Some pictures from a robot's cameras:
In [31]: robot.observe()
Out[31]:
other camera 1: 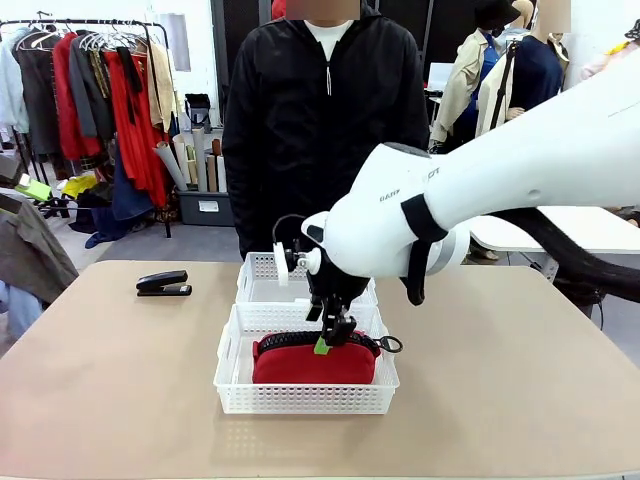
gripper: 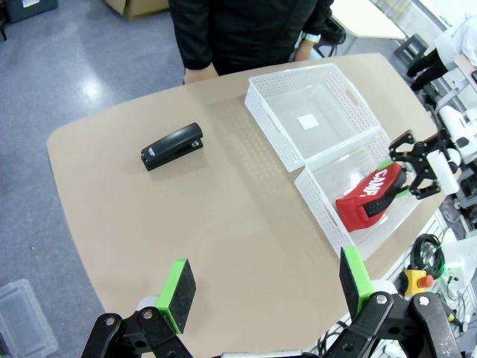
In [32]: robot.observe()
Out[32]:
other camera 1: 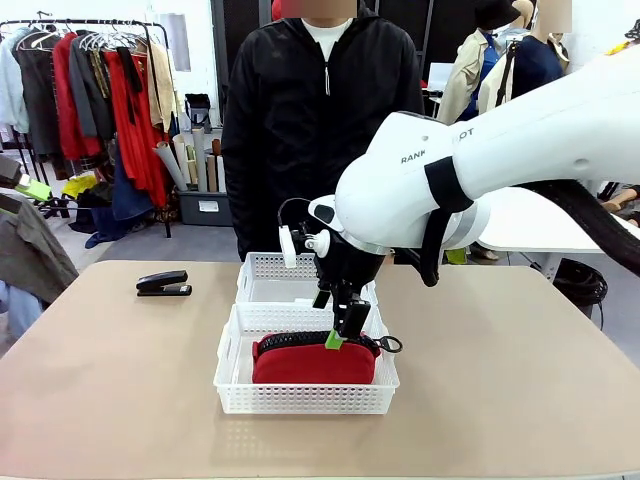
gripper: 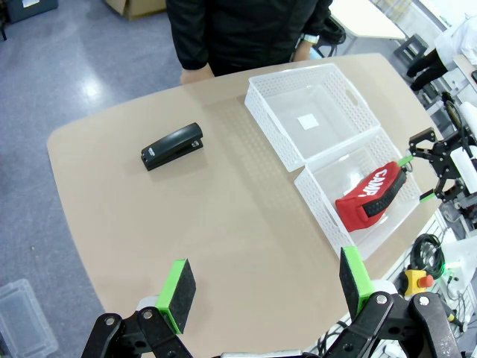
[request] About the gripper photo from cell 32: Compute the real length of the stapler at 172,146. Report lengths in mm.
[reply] 119 millimeters.
